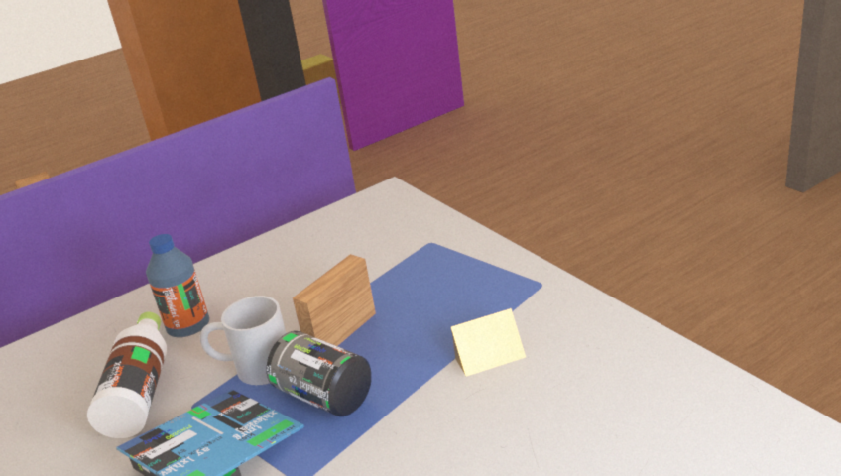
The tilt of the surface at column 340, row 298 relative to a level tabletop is 90 deg.
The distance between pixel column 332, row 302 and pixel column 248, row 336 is 119mm.
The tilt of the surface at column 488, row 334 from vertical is 36 deg.
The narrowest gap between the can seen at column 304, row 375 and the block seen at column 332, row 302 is 12mm.
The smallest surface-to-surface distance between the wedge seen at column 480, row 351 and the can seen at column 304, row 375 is 109mm.
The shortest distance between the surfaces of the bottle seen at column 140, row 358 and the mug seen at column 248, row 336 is 55mm.
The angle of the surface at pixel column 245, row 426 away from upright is 76 deg.
